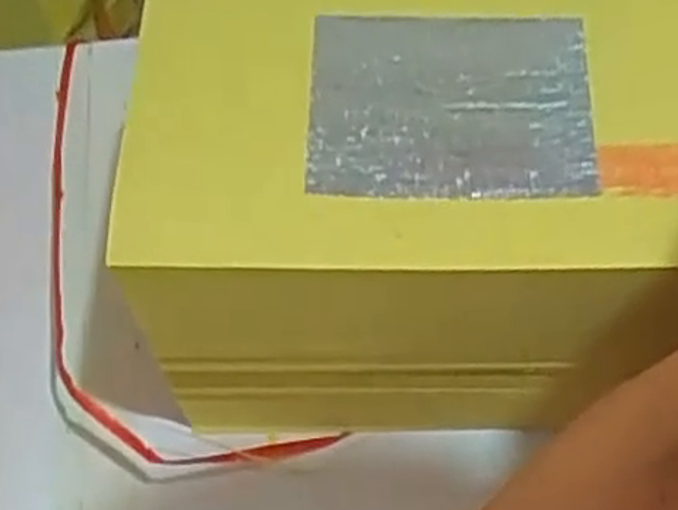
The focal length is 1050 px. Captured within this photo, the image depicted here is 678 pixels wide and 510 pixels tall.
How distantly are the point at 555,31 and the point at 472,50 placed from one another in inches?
1.36

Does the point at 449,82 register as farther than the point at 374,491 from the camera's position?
No

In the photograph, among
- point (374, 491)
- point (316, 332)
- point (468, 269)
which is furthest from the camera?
point (374, 491)

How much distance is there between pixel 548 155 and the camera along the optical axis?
0.399 meters

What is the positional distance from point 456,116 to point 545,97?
3.6 centimetres

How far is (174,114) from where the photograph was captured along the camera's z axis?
405mm

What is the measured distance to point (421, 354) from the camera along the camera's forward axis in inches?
16.98

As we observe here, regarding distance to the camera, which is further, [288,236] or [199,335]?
[199,335]

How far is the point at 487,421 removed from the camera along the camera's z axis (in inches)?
19.17

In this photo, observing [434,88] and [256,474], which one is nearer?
[434,88]

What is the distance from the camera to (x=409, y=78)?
420mm

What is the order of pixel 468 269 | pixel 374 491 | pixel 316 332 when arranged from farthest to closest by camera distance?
pixel 374 491 → pixel 316 332 → pixel 468 269

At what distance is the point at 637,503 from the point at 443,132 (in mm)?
161

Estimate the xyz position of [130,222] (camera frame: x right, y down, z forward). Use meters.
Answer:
(-0.074, -0.011, 0.379)

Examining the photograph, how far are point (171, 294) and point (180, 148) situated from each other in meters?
0.055

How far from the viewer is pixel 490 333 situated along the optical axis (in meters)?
0.415

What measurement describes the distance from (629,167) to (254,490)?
0.221m

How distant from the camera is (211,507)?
1.563 ft

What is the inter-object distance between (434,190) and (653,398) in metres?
0.118

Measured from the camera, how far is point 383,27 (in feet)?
1.419

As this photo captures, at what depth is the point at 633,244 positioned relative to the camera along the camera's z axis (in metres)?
0.372

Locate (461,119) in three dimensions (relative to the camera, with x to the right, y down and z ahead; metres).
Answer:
(0.047, -0.052, 0.410)

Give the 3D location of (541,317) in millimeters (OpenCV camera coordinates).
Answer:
(78, 24, 403)
